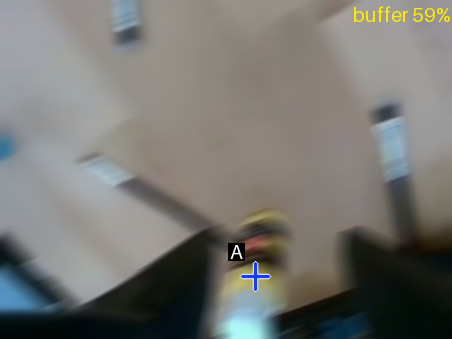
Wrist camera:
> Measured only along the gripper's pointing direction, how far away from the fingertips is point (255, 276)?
~71 mm.
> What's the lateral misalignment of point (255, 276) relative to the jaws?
Left: 8 mm.
